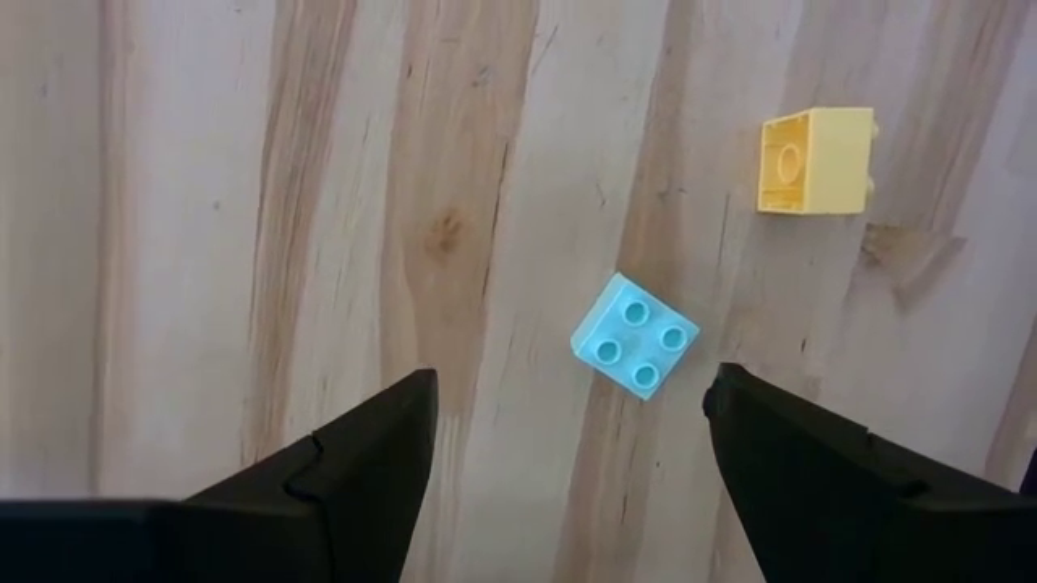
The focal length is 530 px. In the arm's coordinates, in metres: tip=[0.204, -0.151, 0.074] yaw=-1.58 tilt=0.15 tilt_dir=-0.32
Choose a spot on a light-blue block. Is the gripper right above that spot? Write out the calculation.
Light-blue block: pixel (634, 334)
Spot straight below the gripper: (540, 298)
Gap right in the picture ≈ 0.030 m
Gap up in the picture ≈ -0.008 m
Picture right, in the arm's axes = (cos(yaw), sin(yaw)) = (cos(-1.58), sin(-1.58)) = (-0.009, -1.000)
Picture up, in the arm's axes = (-sin(yaw), cos(yaw)) = (1.000, -0.009)
Move = gap right × picture right + gap up × picture up = 0.030 × (-0.009, -1.000) + (-0.008) × (1.000, -0.009) = (-0.008, -0.030) m
Goal = tip + move = (0.204, -0.151) + (-0.008, -0.030) = (0.196, -0.181) m
Length of the move = √((-0.008)² + (-0.030)²) = 0.031 m
Lined up (within 0.02 m)? 0.031 ≥ 0.02, so no
